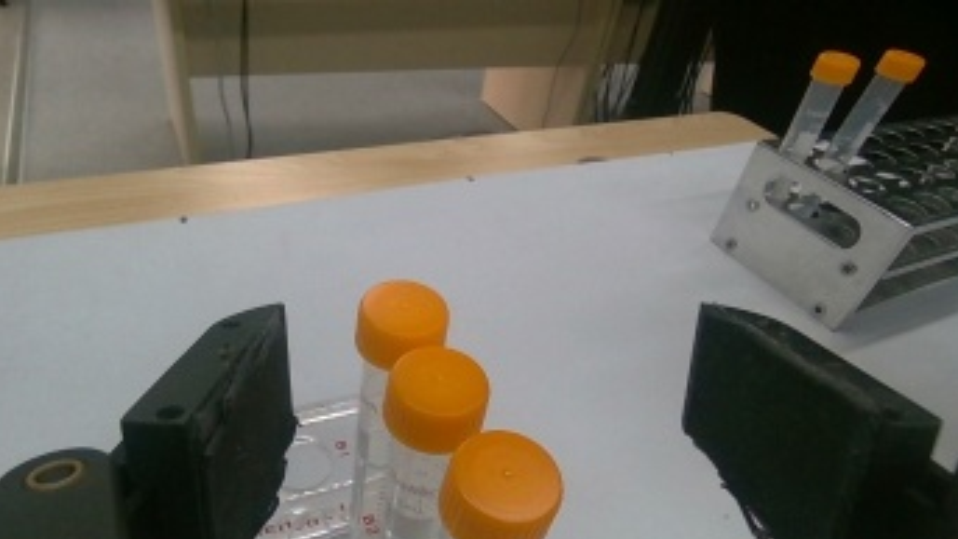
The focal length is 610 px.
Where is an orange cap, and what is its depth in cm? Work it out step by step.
Location: (504, 481)
Opposite edges: (450, 470), (552, 521)
Apparent span = √((552 - 450)² + (521 - 470)²) = 114 px
True span ≈ 1.9 cm
Depth = focal length × true span / apparent span = 610 × 1.9 / 114 = 10.2 cm
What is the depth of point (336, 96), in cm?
225.9
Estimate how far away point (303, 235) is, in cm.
36.5
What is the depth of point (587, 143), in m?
0.563
